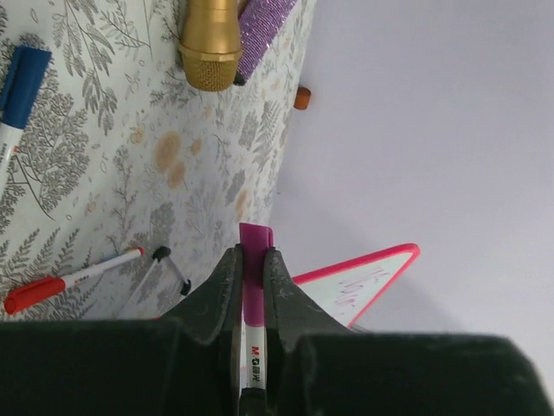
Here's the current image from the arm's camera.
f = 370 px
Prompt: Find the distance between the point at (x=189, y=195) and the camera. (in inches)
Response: around 16.7 inches

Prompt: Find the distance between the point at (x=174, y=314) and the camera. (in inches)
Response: around 3.2 inches

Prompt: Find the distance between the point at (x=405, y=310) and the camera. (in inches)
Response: around 36.8 inches

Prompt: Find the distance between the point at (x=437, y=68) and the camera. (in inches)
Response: around 22.2 inches

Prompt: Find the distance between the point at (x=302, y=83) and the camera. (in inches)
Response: around 26.3 inches

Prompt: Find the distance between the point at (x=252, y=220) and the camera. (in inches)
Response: around 29.7 inches

